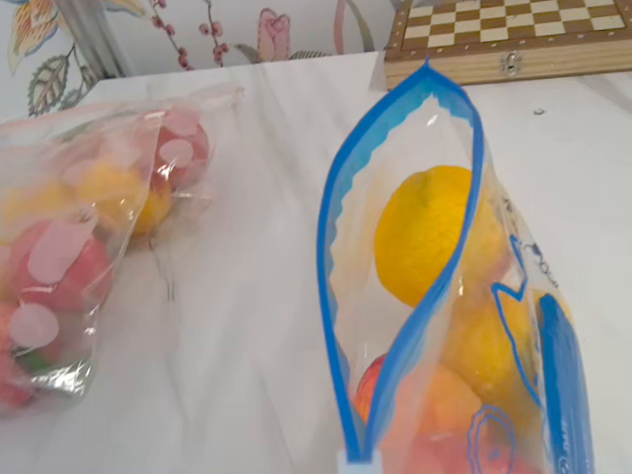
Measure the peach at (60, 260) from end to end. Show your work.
Real size ≈ 5.6 cm
Opposite edges: (60, 220), (60, 310)
Size in the image = 310 - 220 = 90 px
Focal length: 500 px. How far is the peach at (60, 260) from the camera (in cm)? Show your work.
Depth = focal length × real size / size in the image = 500 × 5.6 / 90 = 31.1 cm
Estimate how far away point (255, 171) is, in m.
0.45
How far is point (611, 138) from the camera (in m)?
0.40
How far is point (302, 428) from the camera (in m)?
0.28
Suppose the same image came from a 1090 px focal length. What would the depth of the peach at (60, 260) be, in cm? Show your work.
Depth = focal length × real size / size in the image = 1090 × 5.6 / 90 = 67.8 cm
